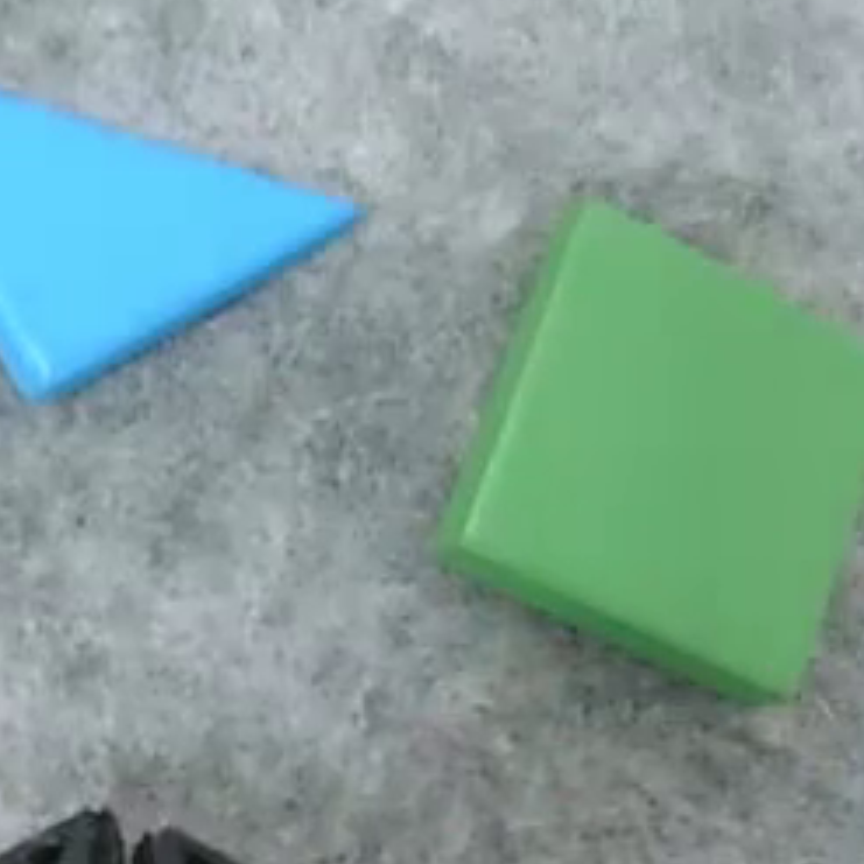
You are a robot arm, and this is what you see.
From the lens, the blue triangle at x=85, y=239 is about 5 inches away.
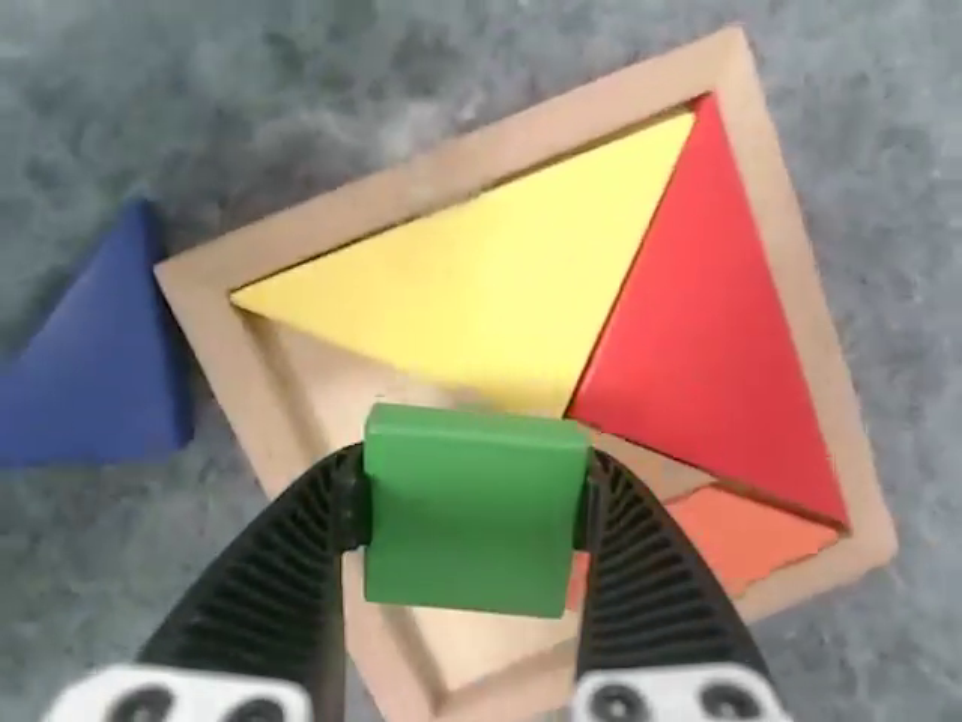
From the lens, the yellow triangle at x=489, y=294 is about 5 inches away.
